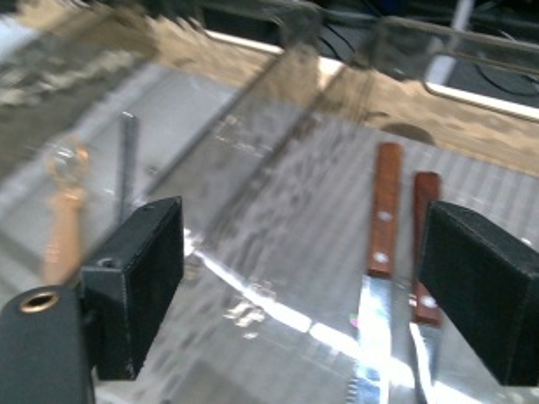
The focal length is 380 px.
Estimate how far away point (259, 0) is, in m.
0.276
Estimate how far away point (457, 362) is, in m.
0.181
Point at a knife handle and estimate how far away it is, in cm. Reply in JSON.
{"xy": [385, 189], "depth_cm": 23.7}
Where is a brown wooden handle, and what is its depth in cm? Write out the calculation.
Location: (63, 243)
Opposite edges: (50, 235), (80, 239)
Size in pixels = √((80 - 50)² + (239 - 235)²) = 30 px
Physical size ≈ 1.9 cm
Distance from the camera = focal length · physical size / size in pixels = 380 · 1.9 / 30 = 24.1 cm
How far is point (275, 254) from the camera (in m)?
0.226
